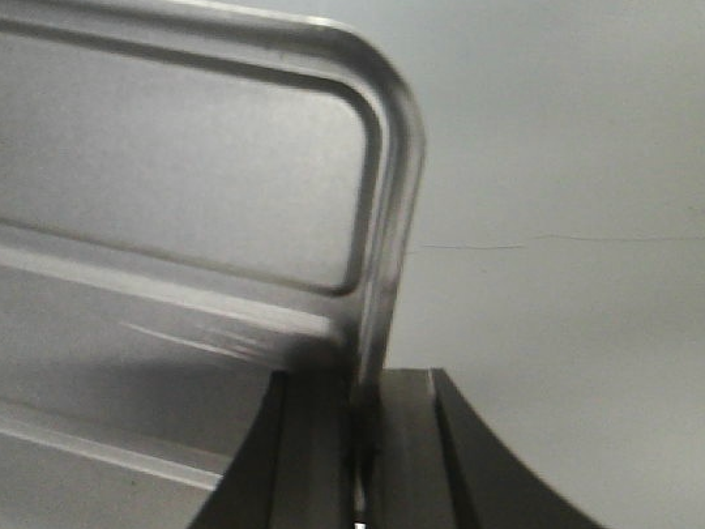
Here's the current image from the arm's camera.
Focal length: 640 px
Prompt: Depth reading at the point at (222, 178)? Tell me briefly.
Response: It's 11.1 centimetres away.

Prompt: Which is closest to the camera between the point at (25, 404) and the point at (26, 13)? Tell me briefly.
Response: The closer one is the point at (26, 13).

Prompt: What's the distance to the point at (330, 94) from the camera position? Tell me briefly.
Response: I'd say 10.2 centimetres.

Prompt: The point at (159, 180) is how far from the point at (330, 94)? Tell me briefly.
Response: approx 3.4 centimetres

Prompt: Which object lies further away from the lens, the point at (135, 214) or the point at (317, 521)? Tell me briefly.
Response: The point at (135, 214) is further.

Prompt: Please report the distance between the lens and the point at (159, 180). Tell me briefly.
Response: It's about 11.3 centimetres away.

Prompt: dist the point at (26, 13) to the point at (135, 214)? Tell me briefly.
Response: Somewhere around 3.7 centimetres.

